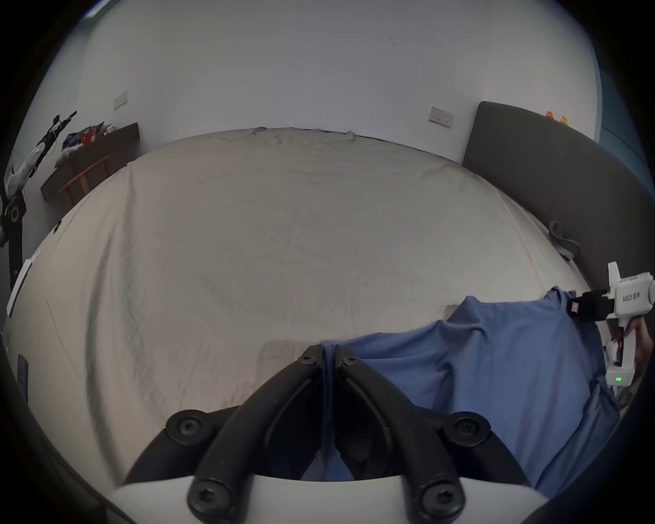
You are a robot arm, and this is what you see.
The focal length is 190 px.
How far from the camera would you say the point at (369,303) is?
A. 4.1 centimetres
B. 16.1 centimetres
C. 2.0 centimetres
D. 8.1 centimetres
B. 16.1 centimetres
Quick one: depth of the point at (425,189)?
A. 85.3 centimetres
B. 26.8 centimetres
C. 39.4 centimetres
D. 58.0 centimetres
C. 39.4 centimetres
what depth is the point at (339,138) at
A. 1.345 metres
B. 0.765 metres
B. 0.765 metres
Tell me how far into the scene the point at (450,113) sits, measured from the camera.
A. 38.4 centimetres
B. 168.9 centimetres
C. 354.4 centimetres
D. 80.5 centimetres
D. 80.5 centimetres
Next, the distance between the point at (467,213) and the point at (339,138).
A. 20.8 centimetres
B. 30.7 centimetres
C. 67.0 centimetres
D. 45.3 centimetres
C. 67.0 centimetres
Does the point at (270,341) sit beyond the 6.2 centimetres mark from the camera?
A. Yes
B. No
A. Yes
